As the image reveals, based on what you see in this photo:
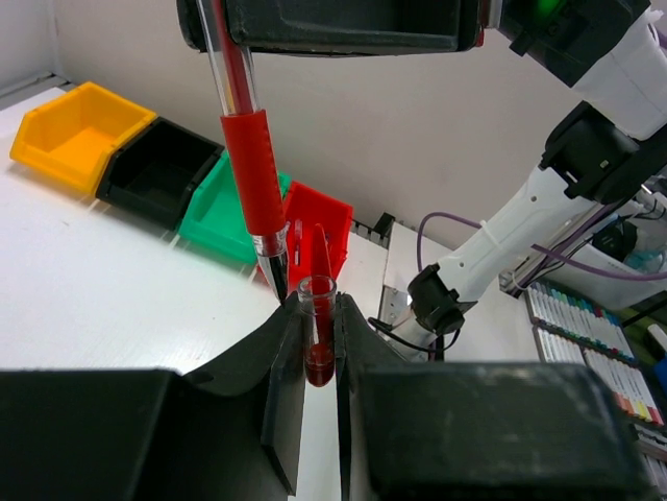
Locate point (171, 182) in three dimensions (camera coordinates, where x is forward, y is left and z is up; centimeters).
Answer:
(69.6, 28.4, 11.8)

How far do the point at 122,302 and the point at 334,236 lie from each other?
353mm

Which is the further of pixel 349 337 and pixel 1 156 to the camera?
pixel 1 156

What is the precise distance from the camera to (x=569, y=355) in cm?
81.4

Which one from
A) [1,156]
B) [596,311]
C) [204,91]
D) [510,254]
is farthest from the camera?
[596,311]

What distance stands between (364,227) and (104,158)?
509 millimetres

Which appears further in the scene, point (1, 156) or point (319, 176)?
point (319, 176)

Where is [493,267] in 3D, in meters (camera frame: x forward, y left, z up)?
(0.509, -0.195, -0.021)

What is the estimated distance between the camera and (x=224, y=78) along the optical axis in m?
0.086

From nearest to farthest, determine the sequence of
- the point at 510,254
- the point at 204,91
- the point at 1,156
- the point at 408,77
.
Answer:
the point at 510,254, the point at 1,156, the point at 408,77, the point at 204,91

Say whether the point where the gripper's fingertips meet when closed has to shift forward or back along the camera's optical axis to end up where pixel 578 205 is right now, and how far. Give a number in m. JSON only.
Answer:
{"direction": "forward", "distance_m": 0.286}

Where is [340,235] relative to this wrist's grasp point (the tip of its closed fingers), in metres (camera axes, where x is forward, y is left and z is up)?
(0.546, -0.012, 0.045)

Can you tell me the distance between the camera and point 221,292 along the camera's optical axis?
23.43 inches

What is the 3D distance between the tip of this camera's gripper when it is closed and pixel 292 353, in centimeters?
5.2

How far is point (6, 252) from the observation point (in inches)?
19.81

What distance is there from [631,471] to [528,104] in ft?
2.609

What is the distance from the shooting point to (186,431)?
0.041m

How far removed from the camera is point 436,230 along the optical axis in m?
0.904

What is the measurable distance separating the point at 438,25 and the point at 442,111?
2.190 feet

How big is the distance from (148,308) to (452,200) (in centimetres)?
61.2

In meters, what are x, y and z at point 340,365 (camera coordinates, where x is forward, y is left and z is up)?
(0.082, -0.001, -0.023)

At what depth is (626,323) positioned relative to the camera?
1002 millimetres

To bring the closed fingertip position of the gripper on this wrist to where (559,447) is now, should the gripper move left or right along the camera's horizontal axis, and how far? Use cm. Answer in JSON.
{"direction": "right", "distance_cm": 2.3}

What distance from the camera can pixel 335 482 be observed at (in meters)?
0.483

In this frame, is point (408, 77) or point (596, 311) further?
point (596, 311)

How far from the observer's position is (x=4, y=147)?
23.83 inches

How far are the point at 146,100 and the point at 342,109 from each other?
0.405 m
